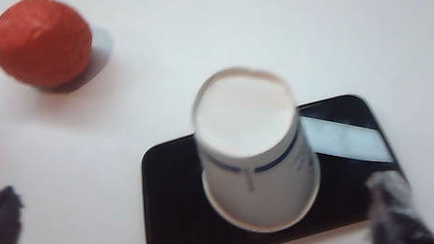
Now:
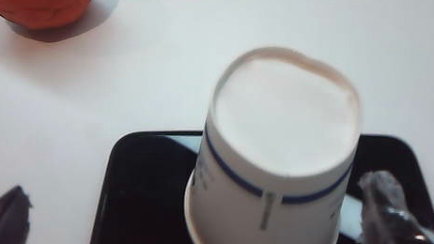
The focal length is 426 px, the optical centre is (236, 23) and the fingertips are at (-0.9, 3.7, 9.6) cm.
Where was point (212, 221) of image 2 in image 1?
[222, 193]
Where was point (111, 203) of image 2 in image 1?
[152, 199]
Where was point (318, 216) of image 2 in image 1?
[286, 173]
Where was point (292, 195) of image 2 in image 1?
[260, 166]
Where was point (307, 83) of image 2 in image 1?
[255, 88]
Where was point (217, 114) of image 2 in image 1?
[198, 127]
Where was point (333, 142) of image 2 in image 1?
[277, 123]
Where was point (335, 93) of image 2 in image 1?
[275, 89]
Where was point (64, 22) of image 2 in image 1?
[76, 74]
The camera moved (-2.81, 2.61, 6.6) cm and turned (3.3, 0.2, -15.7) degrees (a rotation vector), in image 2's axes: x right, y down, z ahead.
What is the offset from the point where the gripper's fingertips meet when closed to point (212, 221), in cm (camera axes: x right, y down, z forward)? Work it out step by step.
In image 1: (222, 193)
Lens distortion: small
Corrected for the turn = (222, 193) rotated by (-3.3, -0.2, 15.7) degrees = (170, 211)
Disparity in x = 170 - 212 = -42 px
Pixels from centre = 170 - 236 = -66 px
Depth = (focal length * move right - pixels from centre * move ahead) / disparity = (426 * (-2.81) - (-66) * 6.6) / (-42) = (-1197.06 - (-435.6)) / (-42) = -761.46 / (-42) = 18.1 cm
Right of the camera = (x - centre x) * depth / focal length = (212 - 236) * 18.1 / 426 = -1.0 cm
Down from the camera = (y - centre y) * depth / focal length = (221 - 23) * 18.1 / 426 = 8.4 cm
From the fingertips = (right, down, depth) - fingertips = (-1.0, 8.4, 18.1) - (-0.9, 3.7, 9.6) = (-0.1, 4.7, 8.5) cm
Would closing now pinch that exact spot? no
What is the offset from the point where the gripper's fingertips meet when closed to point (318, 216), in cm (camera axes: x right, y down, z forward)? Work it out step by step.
In image 1: (286, 173)
Lens distortion: small
Corrected for the turn = (286, 173) rotated by (-3.3, -0.2, 15.7) degrees = (239, 209)
Disparity in x = 239 - 318 = -79 px
Pixels from centre = 239 - 236 = 3 px
Depth = (focal length * move right - pixels from centre * move ahead) / disparity = (426 * (-2.81) - 3 * 6.6) / (-79) = (-1197.06 - 19.8) / (-79) = -1216.86 / (-79) = 15.4 cm
Right of the camera = (x - centre x) * depth / focal length = (318 - 236) * 15.4 / 426 = 3.0 cm
Down from the camera = (y - centre y) * depth / focal length = (216 - 23) * 15.4 / 426 = 7.0 cm
From the fingertips = (right, down, depth) - fingertips = (3.0, 7.0, 15.4) - (-0.9, 3.7, 9.6) = (3.9, 3.3, 5.8) cm
Would closing now pinch that exact spot? no
